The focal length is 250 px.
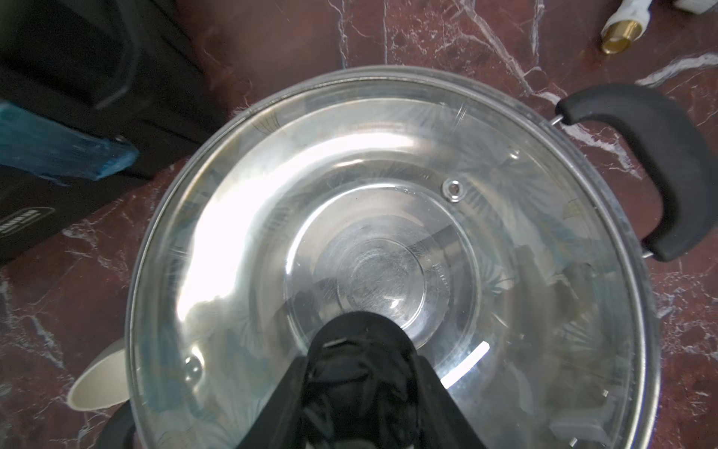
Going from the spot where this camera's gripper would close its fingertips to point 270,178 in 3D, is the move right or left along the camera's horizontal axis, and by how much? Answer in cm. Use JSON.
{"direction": "left", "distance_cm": 5.6}

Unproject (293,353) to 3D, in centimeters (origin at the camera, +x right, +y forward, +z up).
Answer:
(-5.1, 19.8, -9.6)

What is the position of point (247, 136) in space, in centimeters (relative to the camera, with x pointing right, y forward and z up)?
(-6.0, 13.5, 4.4)

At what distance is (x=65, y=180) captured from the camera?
198mm

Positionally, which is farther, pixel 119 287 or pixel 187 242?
pixel 119 287

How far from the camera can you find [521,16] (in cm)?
23.6

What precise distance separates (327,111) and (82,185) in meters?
0.234

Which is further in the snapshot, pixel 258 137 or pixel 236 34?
pixel 236 34

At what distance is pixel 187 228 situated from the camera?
14.5 centimetres

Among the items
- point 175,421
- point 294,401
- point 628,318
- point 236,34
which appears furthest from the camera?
point 236,34

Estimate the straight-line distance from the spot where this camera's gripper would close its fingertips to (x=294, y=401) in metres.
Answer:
0.031

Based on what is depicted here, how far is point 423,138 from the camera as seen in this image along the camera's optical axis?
15.4 cm

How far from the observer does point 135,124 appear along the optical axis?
0.177 m

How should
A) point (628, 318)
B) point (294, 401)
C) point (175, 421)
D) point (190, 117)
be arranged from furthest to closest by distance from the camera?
point (190, 117)
point (175, 421)
point (628, 318)
point (294, 401)

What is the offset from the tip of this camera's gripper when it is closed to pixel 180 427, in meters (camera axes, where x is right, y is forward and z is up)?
(-0.101, 0.047, -0.058)

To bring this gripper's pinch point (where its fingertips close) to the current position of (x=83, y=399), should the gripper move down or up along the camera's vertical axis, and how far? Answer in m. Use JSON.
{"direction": "down", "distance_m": 0.092}

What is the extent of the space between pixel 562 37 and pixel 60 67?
0.369 meters

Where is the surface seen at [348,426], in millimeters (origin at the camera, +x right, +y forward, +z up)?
(-3, 73, -55)

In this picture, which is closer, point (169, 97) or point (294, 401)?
point (294, 401)

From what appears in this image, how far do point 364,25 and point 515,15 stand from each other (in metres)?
0.142

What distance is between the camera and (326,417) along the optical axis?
7.5cm

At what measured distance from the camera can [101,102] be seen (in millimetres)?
150

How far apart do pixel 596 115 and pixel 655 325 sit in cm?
9.4

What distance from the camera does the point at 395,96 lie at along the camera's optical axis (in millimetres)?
136

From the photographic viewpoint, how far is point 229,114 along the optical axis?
10.30 inches

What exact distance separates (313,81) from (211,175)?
0.073 m

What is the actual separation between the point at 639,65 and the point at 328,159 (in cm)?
29.6
